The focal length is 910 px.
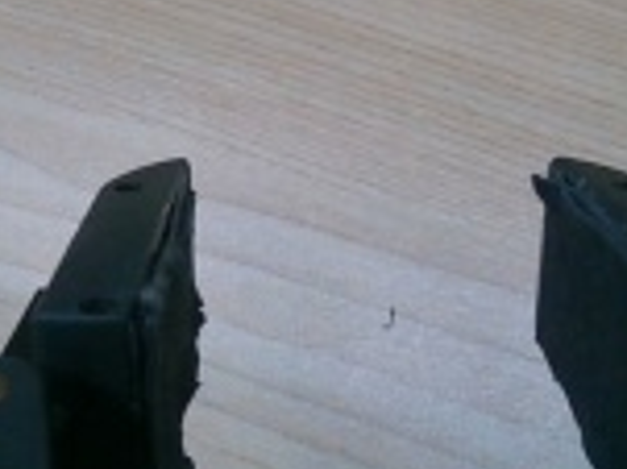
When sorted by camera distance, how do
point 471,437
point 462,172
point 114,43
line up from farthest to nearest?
point 114,43, point 462,172, point 471,437

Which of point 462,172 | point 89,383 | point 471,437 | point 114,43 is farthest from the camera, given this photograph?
point 114,43

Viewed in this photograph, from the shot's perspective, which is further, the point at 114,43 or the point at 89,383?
the point at 114,43

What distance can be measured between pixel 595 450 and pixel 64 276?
52 mm

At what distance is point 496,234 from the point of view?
164mm

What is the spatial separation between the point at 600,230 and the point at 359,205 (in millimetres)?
86

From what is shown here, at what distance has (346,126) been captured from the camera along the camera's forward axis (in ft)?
0.58

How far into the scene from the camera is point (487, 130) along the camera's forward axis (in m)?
0.18

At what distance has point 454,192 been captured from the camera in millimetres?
169

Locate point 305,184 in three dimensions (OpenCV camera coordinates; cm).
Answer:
(-0.2, -1.0, 17.1)

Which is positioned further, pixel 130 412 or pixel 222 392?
pixel 222 392

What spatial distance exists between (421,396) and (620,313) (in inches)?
2.81

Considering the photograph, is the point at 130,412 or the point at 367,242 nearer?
the point at 130,412

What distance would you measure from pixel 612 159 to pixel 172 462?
12.1 cm

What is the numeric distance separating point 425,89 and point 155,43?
5.9 cm

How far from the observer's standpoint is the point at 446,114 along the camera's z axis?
17.8 cm

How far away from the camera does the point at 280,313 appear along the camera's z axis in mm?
158

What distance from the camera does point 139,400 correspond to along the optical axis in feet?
0.23

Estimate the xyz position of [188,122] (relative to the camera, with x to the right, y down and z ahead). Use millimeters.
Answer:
(-25, -23, 181)

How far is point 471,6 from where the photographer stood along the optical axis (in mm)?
193

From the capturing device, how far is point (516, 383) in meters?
0.15

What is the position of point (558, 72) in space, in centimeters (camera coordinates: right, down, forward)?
(5.0, -3.3, 18.2)

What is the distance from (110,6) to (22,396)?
15.0cm
